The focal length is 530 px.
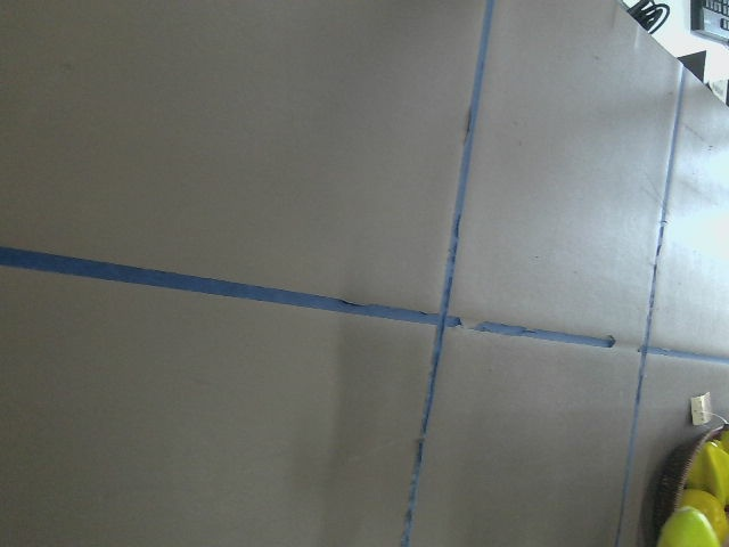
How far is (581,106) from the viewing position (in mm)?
591

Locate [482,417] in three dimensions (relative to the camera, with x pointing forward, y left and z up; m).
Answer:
(0.519, -0.115, -0.138)

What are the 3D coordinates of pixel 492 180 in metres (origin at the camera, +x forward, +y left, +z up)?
(0.509, -0.122, 0.092)

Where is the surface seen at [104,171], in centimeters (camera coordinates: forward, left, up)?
(30.6, 15.1, 6.1)

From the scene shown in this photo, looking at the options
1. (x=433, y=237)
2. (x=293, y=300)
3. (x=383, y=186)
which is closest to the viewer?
(x=293, y=300)

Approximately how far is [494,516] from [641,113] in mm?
521

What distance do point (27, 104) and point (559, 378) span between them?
549 mm

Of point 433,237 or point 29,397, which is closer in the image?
point 29,397

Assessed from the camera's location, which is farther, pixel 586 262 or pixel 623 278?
pixel 623 278

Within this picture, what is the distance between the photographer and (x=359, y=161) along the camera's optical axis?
0.414m

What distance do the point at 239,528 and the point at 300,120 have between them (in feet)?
0.954

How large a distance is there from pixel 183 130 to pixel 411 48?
21.0 cm

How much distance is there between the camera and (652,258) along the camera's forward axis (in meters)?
0.710

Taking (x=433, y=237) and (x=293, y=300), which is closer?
(x=293, y=300)

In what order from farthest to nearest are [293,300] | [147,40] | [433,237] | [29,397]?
[433,237], [293,300], [147,40], [29,397]

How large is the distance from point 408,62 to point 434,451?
341 millimetres

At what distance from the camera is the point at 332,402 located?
41.0cm

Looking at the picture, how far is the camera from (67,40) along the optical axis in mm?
291

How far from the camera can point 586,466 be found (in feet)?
2.102

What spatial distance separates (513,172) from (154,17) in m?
0.349

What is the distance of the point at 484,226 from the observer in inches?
19.91

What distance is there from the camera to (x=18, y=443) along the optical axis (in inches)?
11.30

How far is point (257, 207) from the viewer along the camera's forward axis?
1.197ft
